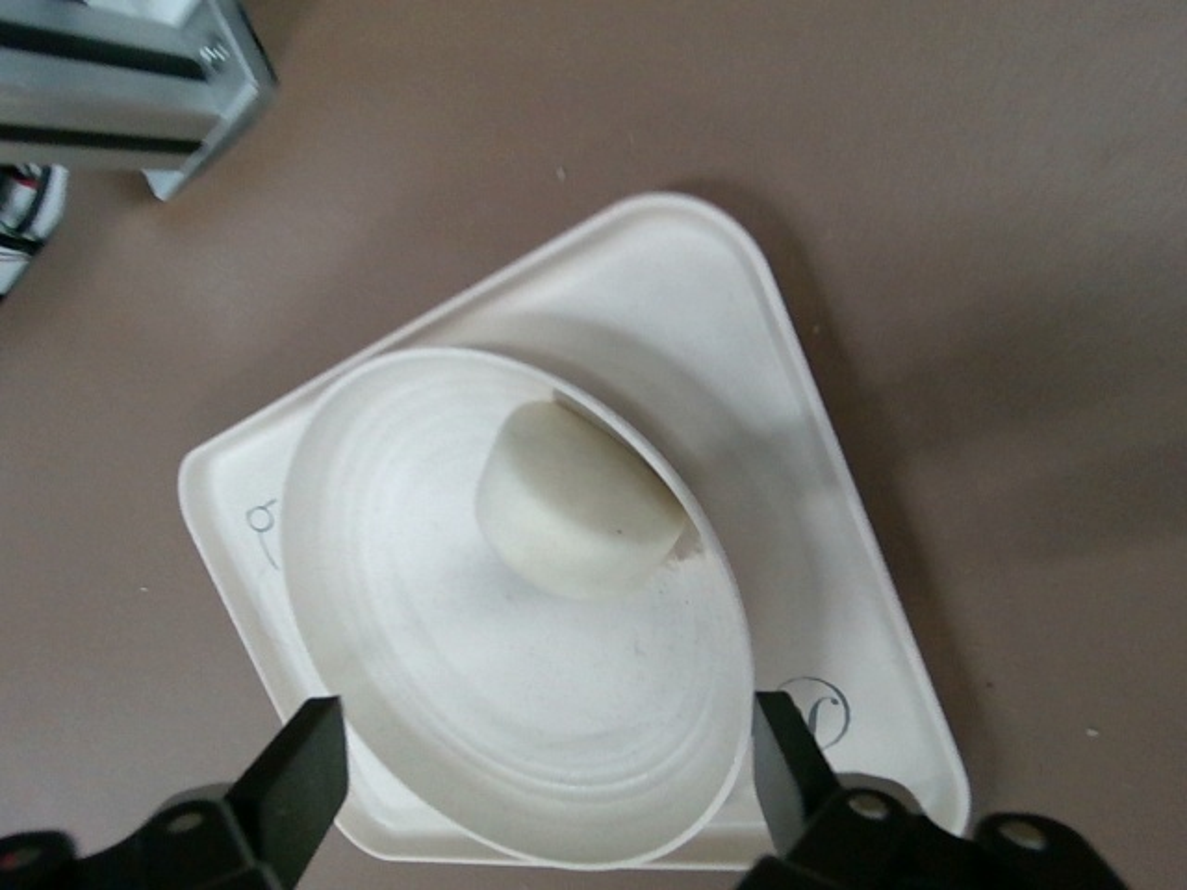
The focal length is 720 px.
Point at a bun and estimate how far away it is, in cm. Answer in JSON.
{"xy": [577, 503], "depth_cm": 21.2}
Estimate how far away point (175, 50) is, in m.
0.258
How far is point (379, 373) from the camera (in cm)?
25.4
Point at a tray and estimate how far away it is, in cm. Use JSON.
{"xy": [742, 316], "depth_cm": 20.7}
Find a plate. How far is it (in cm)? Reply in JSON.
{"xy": [466, 649], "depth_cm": 29.8}
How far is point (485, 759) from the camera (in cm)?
31.1
